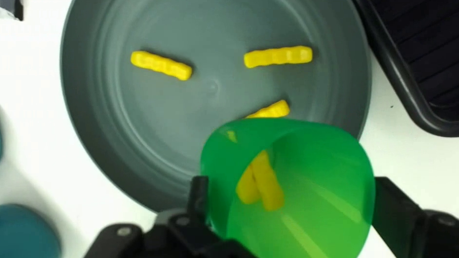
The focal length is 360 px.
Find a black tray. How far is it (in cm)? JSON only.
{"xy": [446, 17], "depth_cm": 26.3}
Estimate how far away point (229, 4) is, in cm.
29.0
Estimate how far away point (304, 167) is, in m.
0.189
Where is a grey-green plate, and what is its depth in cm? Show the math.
Position in the image: (197, 16)
Endpoints: (64, 90), (370, 90)
Size in the image = 370 - 64 = 306 px
Physical size ≈ 25.2 cm
Depth = focal length · physical size / size in the image = 360 · 25.2 / 306 = 29.6 cm
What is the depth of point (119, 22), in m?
0.311
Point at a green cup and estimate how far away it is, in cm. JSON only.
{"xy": [306, 236], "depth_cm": 17.9}
